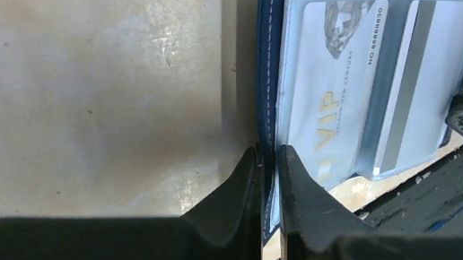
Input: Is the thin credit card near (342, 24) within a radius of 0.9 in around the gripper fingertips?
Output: No
